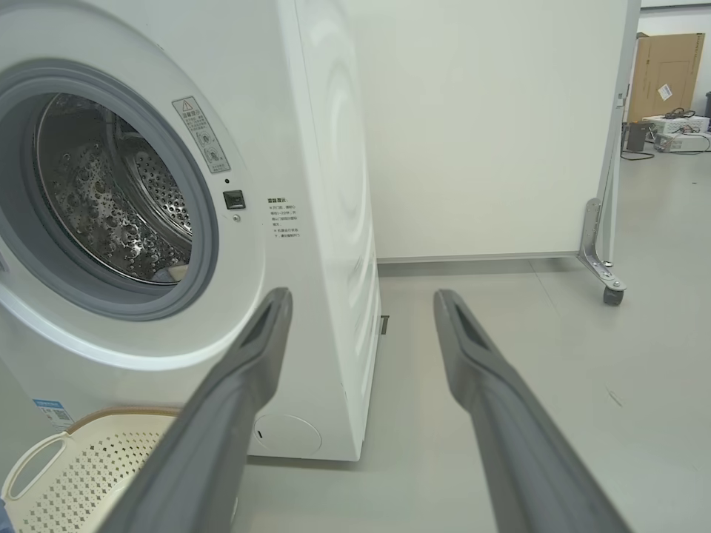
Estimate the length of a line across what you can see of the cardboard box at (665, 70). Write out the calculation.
Physical span ~ 47.4 cm
Endpoints: (659, 115), (671, 34)
Apparent span = sqrt((671 - 659)**2 + (115 - 34)**2) = 82 px
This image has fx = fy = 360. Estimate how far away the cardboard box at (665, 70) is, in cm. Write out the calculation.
Distance = focal length * physical span / apparent span = 360 * 47.4 / 82 = 208.1 cm
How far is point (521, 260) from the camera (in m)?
1.157
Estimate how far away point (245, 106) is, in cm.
33.8
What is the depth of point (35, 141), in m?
0.483
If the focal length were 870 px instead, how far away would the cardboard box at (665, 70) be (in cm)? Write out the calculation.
Distance = focal length * physical span / apparent span = 870 * 47.4 / 82 = 502.9 cm
